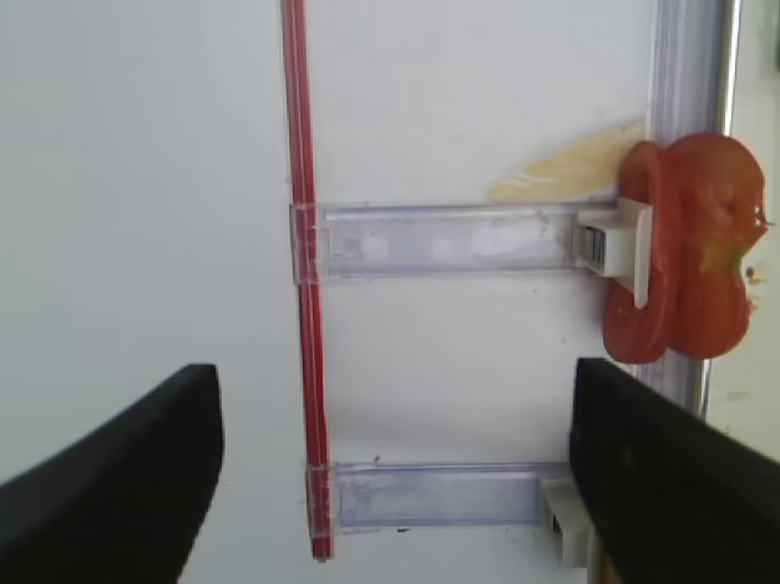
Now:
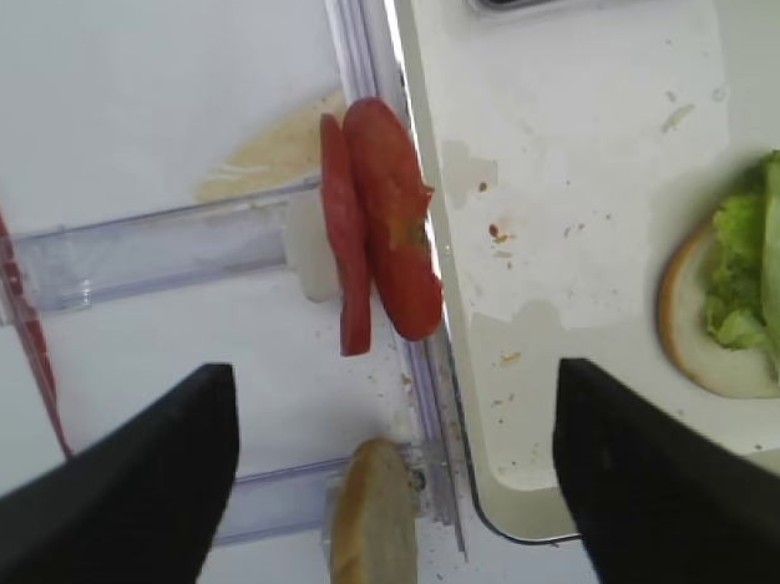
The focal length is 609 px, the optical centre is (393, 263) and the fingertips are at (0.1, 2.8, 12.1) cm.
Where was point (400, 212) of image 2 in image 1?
[724, 239]
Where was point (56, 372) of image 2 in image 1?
[322, 337]
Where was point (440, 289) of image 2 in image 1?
[749, 314]
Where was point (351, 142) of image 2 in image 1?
[678, 170]
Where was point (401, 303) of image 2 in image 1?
[696, 322]
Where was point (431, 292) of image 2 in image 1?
[742, 315]
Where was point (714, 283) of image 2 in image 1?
out of view
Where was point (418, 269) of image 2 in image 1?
[731, 294]
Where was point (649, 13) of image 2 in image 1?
out of view
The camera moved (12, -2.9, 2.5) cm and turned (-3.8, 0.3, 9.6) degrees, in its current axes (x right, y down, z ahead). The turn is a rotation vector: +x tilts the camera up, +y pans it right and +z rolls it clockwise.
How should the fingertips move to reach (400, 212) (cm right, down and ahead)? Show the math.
In image 1: (724, 239)
Lens distortion: small
Corrected for the turn = (724, 239) rotated by (3.8, -0.3, -9.6) degrees = (710, 144)
Parallax in x = 710 − 400 = 310 px
Pixels from centre = 710 − 393 = 317 px
Depth = (focal length × move right − pixels from centre × move ahead) ÷ parallax = (609 × 12 − 317 × 2.5) ÷ 310 = (7308 − 792.5) ÷ 310 = 6515.5 ÷ 310 = 21.0 cm
Right of the camera = (x − centre x) × depth ÷ focal length = (400 − 393) × 21.0 ÷ 609 = 0.2 cm
Down from the camera = (y − centre y) × depth ÷ focal length = (212 − 263) × 21.0 ÷ 609 = -1.8 cm
Offset = (right, down, depth) − fingertips = (0.2, -1.8, 21.0) − (0.1, 2.8, 12.1) = (0.1, -4.6, 8.9) cm
Would the fingertips close on that exact spot? no
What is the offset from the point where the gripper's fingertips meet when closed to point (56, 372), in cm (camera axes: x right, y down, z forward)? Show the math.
In image 1: (322, 337)
Lens distortion: small
Corrected for the turn = (322, 337) rotated by (3.8, -0.3, -9.6) degrees = (329, 307)
Parallax in x = 329 − 56 = 273 px
Pixels from centre = 329 − 393 = -64 px
Depth = (focal length × move right − pixels from centre × move ahead) ÷ parallax = (609 × 12 − (-64) × 2.5) ÷ 273 = (7308 − (-160)) ÷ 273 = 7468 ÷ 273 = 27.4 cm
Right of the camera ≈ -15.0 cm
Down from the camera ≈ 4.9 cm
Offset = (right, down, depth) − fingertips = (-15.0, 4.9, 27.4) − (0.1, 2.8, 12.1) = (-15.1, 2.1, 15.3) cm
Would the fingertips close on that exact spot? no
